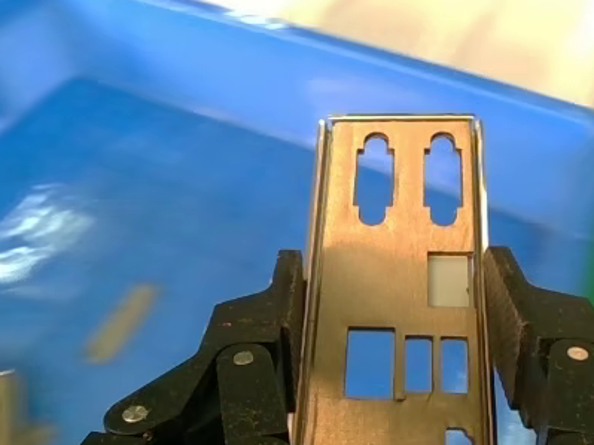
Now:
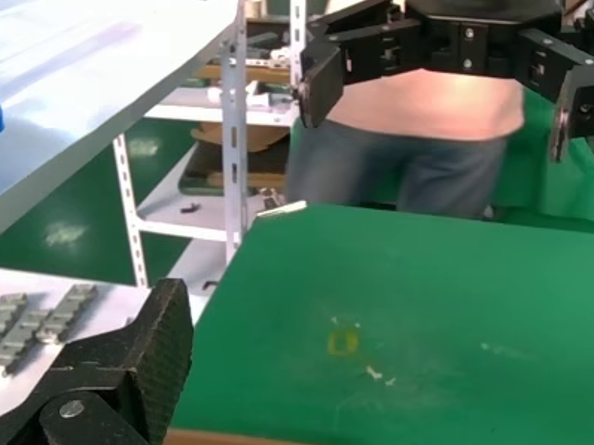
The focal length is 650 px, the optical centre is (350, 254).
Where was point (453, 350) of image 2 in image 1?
out of view
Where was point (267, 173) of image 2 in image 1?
hidden
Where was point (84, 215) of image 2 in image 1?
hidden
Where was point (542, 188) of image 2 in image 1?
out of view
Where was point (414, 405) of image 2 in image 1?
out of view
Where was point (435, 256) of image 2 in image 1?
out of view
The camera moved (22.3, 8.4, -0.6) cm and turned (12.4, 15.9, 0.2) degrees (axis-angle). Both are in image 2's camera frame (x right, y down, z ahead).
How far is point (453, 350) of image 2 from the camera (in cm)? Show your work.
Same point in image 1: out of view, so can't triangulate
Estimated depth ≈ 69.0 cm
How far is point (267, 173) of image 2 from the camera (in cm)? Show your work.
Same point in image 1: hidden, so can't triangulate
Estimated depth ≈ 162.7 cm
